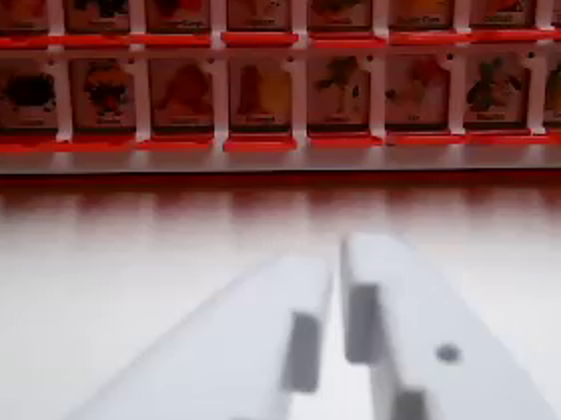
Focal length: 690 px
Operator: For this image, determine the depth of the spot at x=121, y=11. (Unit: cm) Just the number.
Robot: 26.5
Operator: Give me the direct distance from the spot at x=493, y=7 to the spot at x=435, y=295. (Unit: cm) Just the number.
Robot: 21.2
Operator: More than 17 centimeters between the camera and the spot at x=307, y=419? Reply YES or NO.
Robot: YES
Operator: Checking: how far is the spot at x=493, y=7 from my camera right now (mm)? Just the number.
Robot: 267
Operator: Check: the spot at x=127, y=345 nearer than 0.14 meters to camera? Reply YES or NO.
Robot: NO
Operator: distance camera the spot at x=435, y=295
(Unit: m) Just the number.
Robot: 0.086
